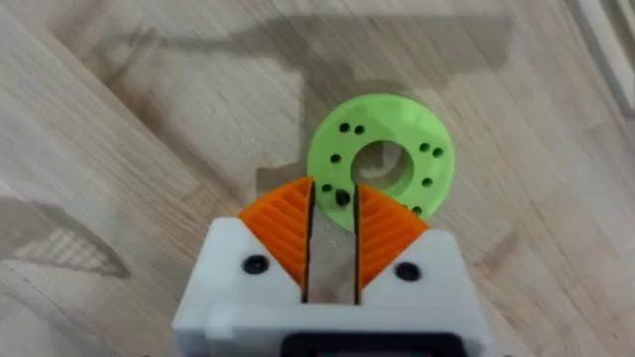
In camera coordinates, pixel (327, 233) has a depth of 24.5 centimetres.
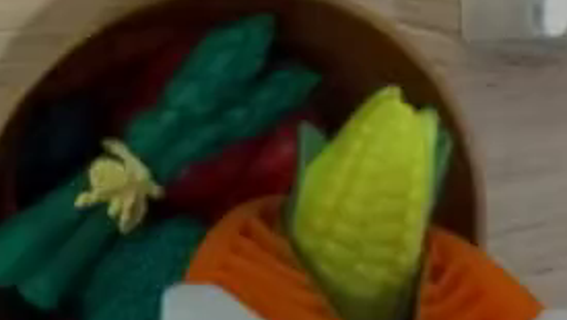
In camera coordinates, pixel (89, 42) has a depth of 18.1 centimetres.
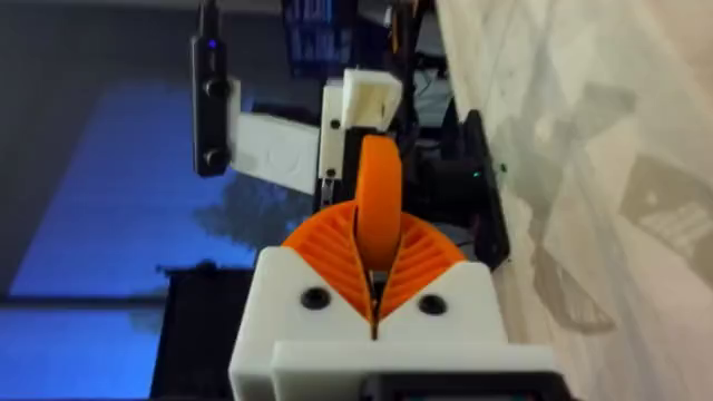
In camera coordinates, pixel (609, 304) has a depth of 26.9 centimetres.
